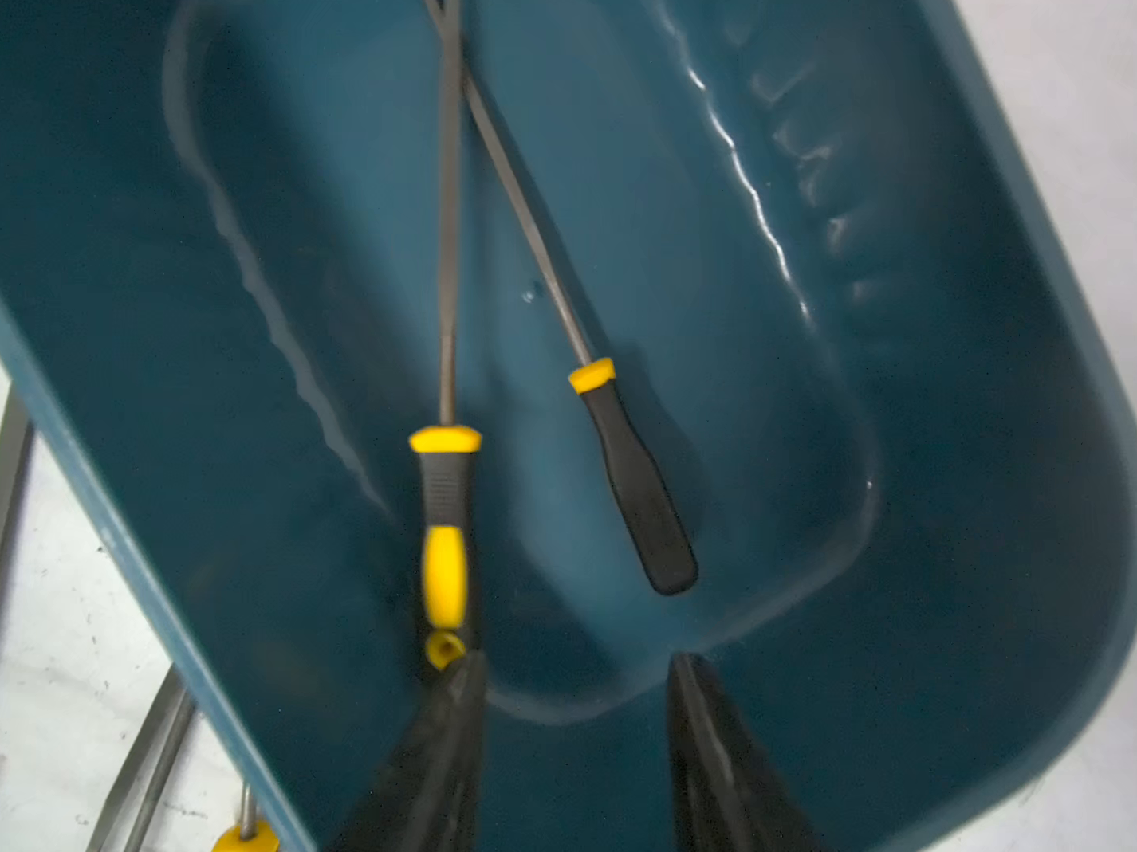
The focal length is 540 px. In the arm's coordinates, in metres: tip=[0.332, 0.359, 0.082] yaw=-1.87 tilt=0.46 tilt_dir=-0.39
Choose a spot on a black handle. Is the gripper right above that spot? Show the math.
Black handle: pixel (631, 482)
Going straight down, the gripper lands at: (574, 564)
Error right in the picture ≈ 0.015 m
Error up in the picture ≈ 0.026 m
Picture right, in the arm's axes = (cos(yaw), sin(yaw)) = (cos(-1.87), sin(-1.87)) = (-0.295, -0.956)
Picture up, in the arm's axes = (-sin(yaw), cos(yaw)) = (0.956, -0.295)
Move = error right * picture right + error up * picture up = 0.015 * (-0.295, -0.956) + 0.026 * (0.956, -0.295) = (0.020, -0.022) m
Goal = tip + move = (0.332, 0.359) + (0.020, -0.022) = (0.352, 0.337) m
Distance to move = sqrt(0.020^2 + (-0.022)^2) = 0.030 m
Lined up (within 0.02 m)? 0.030 >= 0.02, so no
